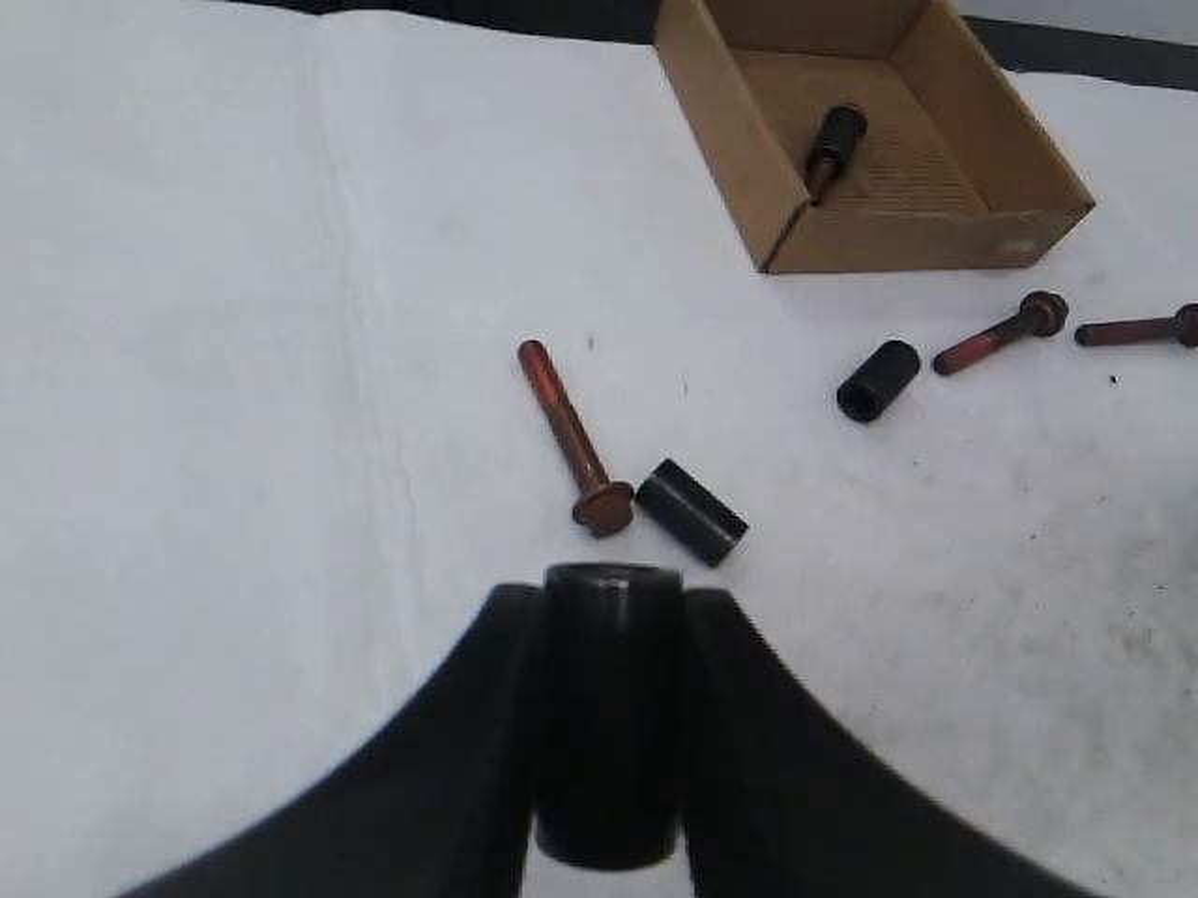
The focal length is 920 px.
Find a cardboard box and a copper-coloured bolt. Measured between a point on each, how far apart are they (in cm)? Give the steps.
Cardboard box: at (959, 182), depth ≈ 45.6 cm
Copper-coloured bolt: at (1167, 332), depth ≈ 42.2 cm
Gap in the image plane ≈ 11.1 cm
Depth gap = 45.6 - 42.2 = 3.4 cm
Distance = sqrt(gap in the image plane^2 + depth gap^2) = sqrt(11.1^2 + 3.4^2) = 11.6 cm
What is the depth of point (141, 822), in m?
0.21
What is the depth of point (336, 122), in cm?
35.6
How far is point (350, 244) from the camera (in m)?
0.32
